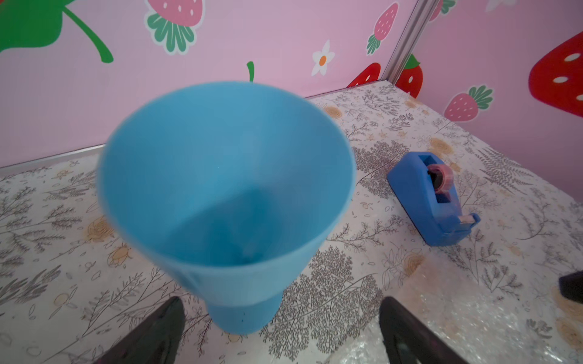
1. In the camera image, is the bubble wrap at (474, 321) up or down from the blue tape dispenser?
[a] down
[b] up
a
2. How should the gripper move laterally to back off from the bubble wrap at (474, 321): to the right or to the left?
[a] left
[b] right
a
3. left or right: which way must the blue tape dispenser be moved to line up with the gripper?
[a] left
[b] right
a
